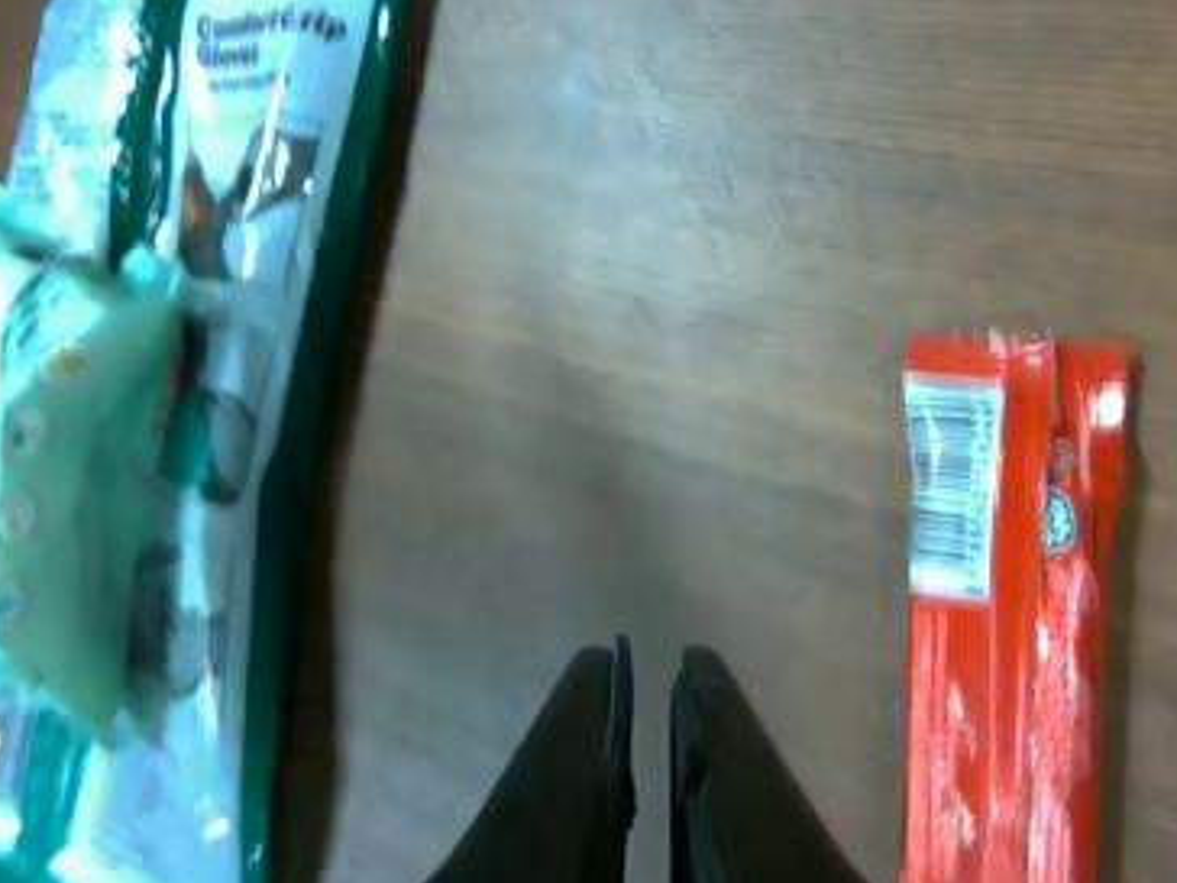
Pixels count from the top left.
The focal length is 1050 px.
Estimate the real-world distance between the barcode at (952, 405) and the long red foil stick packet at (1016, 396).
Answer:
about 10mm
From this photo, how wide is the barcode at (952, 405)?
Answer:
about 12mm
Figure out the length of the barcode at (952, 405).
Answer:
about 34mm
